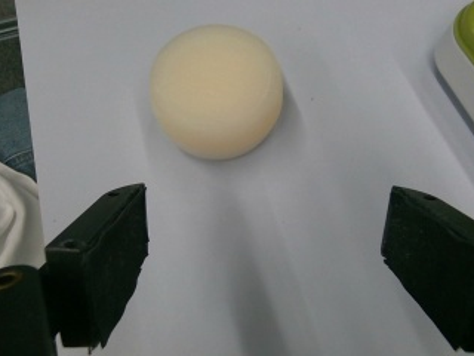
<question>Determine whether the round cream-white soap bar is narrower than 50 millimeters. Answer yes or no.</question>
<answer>No.</answer>
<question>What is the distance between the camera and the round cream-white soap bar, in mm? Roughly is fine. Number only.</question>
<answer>144</answer>
